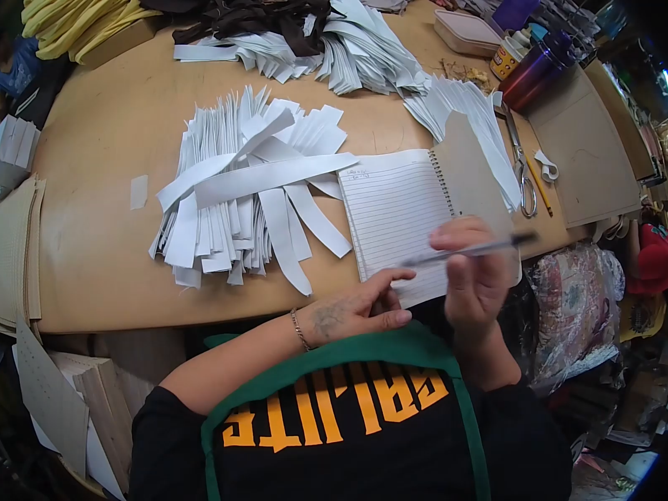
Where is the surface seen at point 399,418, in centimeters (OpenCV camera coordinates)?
(5.4, 13.2, 16.8)

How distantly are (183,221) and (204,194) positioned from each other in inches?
1.65

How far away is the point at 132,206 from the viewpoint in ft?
0.976

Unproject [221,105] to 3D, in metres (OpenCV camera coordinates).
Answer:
(-0.150, -0.201, 0.288)

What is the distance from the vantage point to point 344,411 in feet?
0.593

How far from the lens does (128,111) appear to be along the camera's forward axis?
308 mm

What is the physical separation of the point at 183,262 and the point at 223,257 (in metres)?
0.043

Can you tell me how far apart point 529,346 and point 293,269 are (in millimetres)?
566

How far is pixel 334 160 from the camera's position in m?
0.319

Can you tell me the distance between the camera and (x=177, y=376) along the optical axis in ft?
0.688

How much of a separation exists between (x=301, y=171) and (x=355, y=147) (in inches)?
3.68

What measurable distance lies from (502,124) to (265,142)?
0.445 metres

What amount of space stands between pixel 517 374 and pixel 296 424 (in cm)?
27.2

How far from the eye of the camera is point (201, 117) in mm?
280

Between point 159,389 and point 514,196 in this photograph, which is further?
point 514,196

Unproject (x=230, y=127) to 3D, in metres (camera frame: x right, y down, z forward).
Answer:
(-0.129, -0.158, 0.281)

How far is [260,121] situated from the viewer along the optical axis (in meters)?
0.282

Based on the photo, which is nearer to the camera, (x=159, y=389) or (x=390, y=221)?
(x=159, y=389)

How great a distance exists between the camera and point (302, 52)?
0.305 metres

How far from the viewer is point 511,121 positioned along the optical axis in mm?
377
